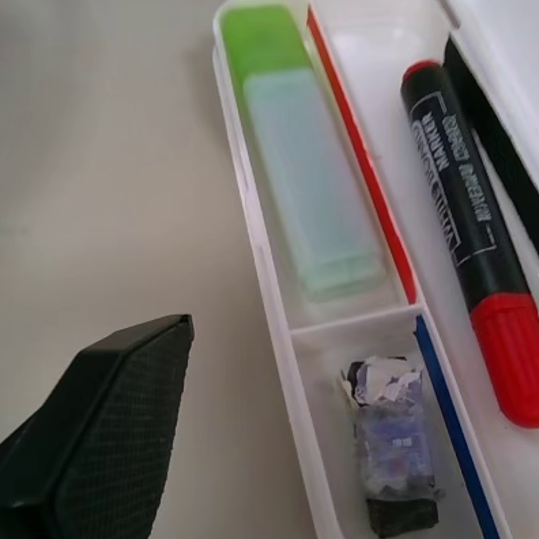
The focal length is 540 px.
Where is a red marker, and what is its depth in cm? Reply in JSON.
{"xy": [477, 248], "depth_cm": 14.7}
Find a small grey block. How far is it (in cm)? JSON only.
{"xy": [392, 452], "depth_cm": 12.0}
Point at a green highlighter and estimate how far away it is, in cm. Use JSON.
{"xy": [296, 173], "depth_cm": 15.9}
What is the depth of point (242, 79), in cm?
17.6
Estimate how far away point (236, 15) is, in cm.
18.7
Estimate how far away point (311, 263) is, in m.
0.14
